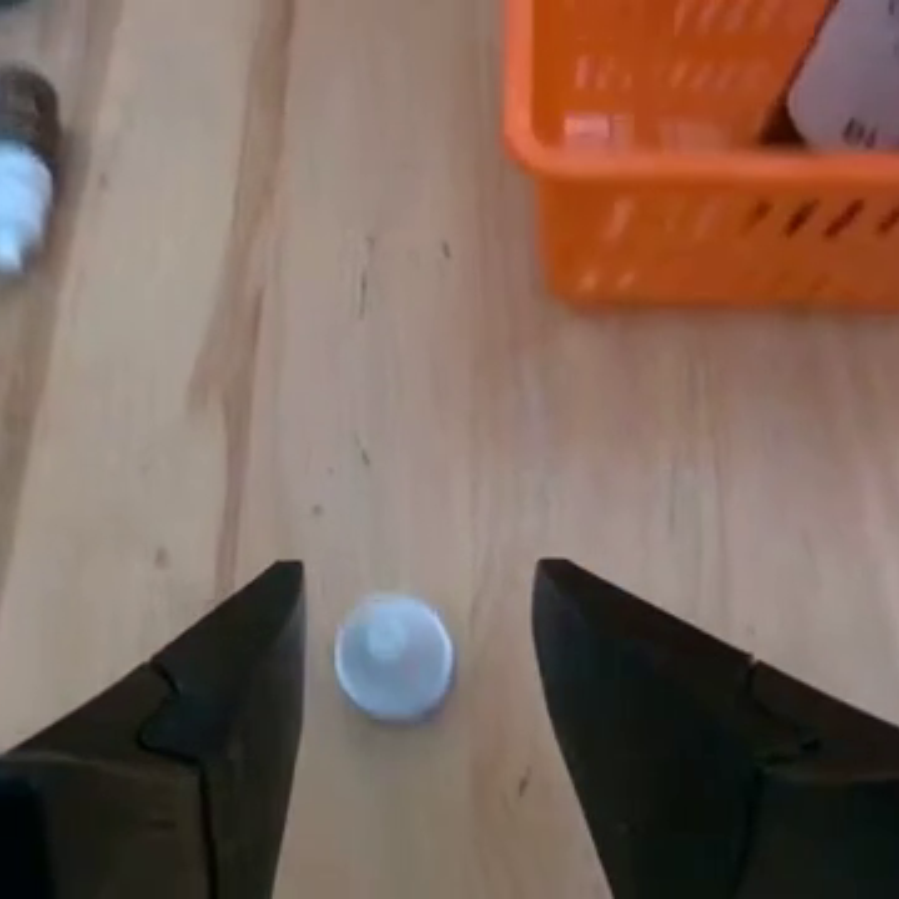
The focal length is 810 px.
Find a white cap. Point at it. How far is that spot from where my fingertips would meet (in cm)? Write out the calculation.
Where the fingertips would meet: at (416, 593), depth ≈ 10.9 cm
White cap: at (393, 645), depth ≈ 12.0 cm
Forward = object depth - fingertip depth = 12.0 - 10.9 = 1.1 cm
Right of the fingertips ≈ -0.2 cm
Down from the fingertips ≈ 1.0 cm
Total distance = √(forward² + right² + down²) = √(1.1² + (-0.2)² + 1.0²) = 1.5 cm
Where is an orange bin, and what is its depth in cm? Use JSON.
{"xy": [692, 221], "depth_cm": 12.5}
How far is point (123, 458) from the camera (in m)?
0.17
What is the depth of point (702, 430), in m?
0.16
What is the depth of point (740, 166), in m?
0.11
